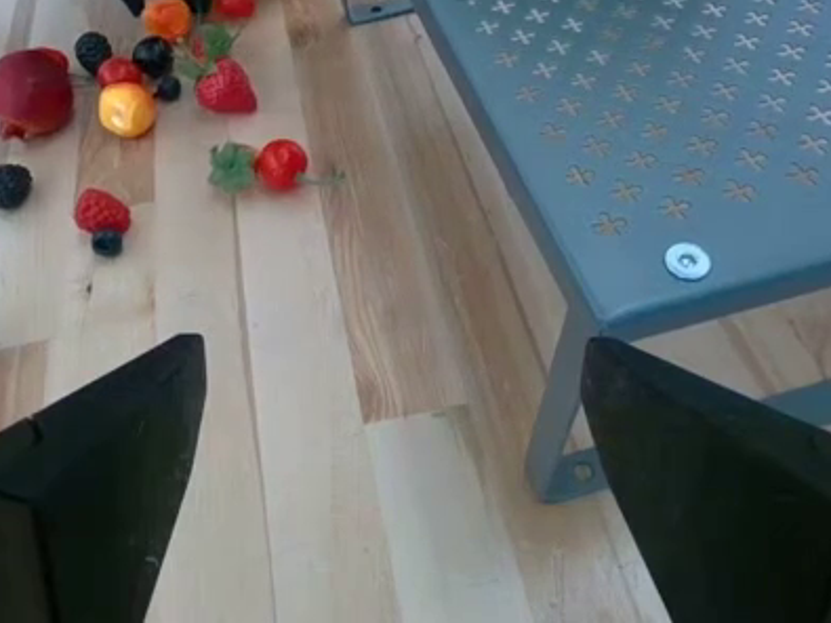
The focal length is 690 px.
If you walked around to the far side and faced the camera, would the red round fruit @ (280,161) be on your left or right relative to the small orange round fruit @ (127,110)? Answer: left
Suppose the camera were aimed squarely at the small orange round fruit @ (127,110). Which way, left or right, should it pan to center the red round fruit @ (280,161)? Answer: right
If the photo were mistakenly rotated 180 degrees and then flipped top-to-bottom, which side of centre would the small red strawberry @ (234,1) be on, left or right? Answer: right
